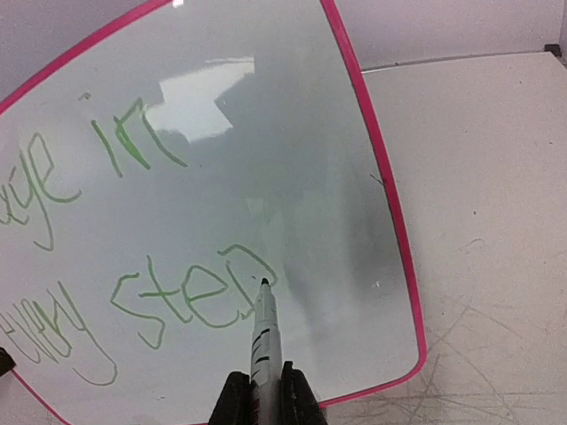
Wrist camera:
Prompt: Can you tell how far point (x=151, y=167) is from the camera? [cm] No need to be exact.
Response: Point (x=151, y=167) sits about 16cm away.

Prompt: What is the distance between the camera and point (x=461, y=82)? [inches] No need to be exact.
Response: Approximately 16in.

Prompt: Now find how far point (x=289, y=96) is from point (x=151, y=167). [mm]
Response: They're about 76mm apart.

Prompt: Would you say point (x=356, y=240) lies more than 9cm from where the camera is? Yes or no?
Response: Yes

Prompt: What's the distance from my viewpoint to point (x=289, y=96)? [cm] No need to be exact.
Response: Around 15cm.

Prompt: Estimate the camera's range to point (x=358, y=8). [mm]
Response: It's roughly 446mm from the lens.

